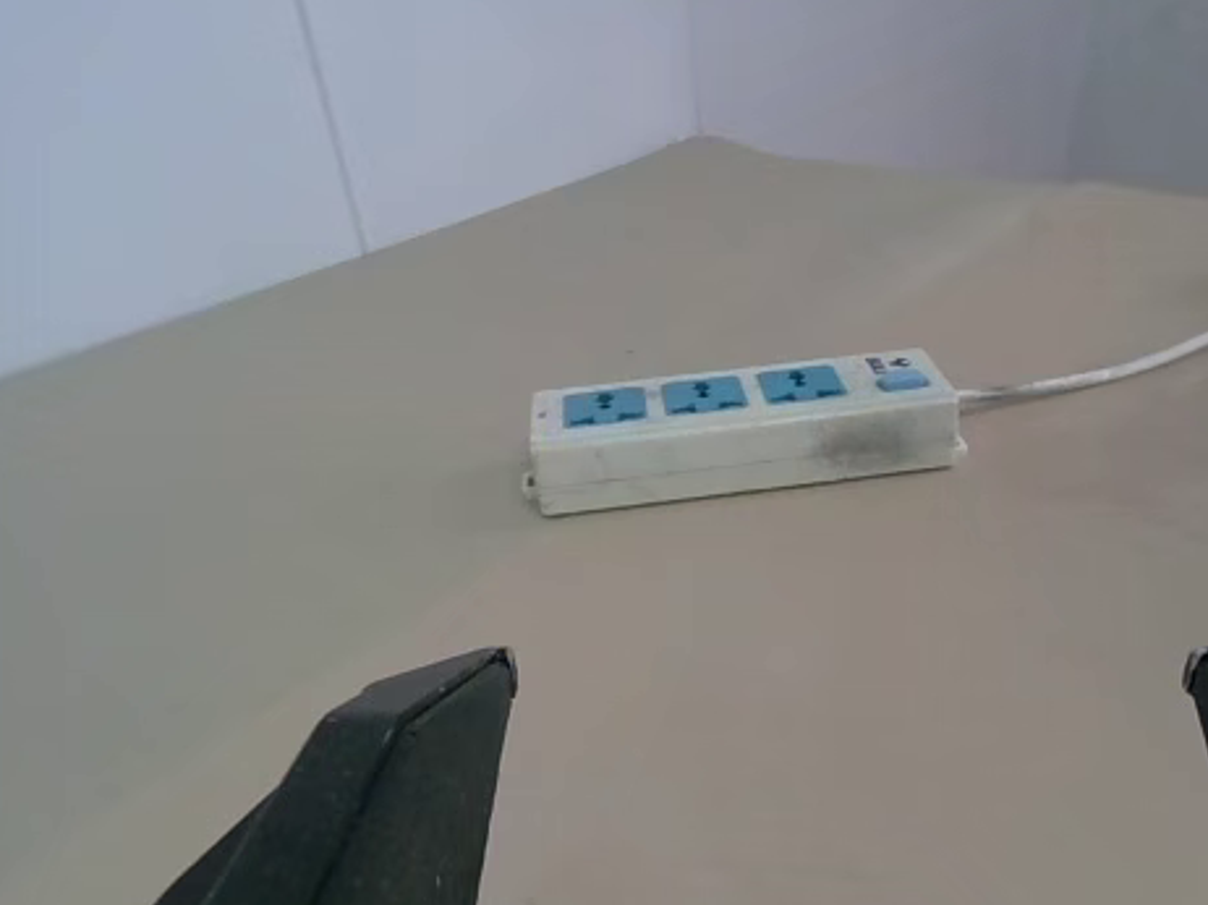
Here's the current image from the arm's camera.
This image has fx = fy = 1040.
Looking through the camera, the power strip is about 15.5 inches away.
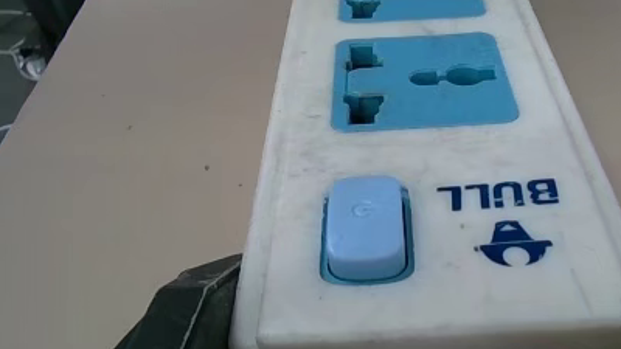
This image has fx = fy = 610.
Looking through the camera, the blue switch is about 3.3 inches away.
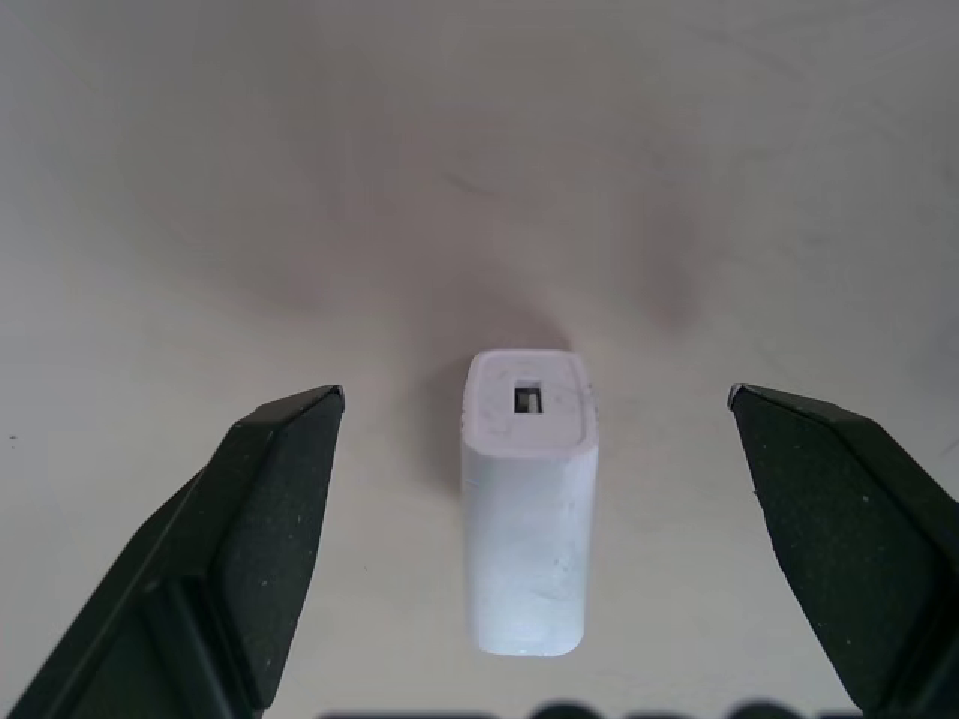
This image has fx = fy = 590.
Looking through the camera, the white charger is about 3.8 inches away.
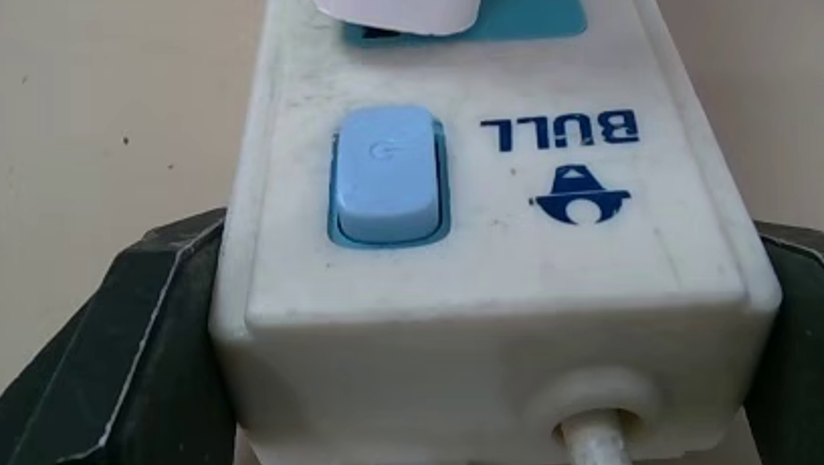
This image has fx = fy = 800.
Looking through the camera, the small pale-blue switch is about 3.3 inches away.
